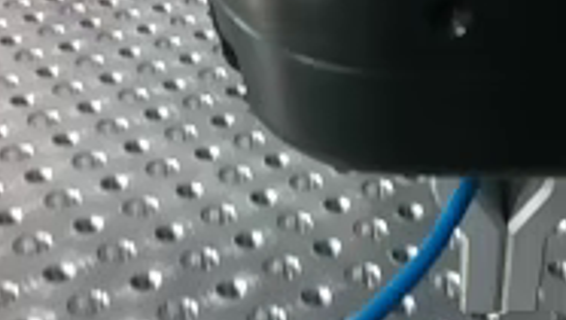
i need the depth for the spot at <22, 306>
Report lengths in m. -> 0.217 m
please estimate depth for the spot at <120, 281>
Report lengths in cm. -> 22.4 cm
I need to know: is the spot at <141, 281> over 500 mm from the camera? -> no
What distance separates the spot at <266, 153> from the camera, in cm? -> 27.4 cm
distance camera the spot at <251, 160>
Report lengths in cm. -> 27.2 cm
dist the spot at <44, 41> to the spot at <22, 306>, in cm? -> 14.2 cm
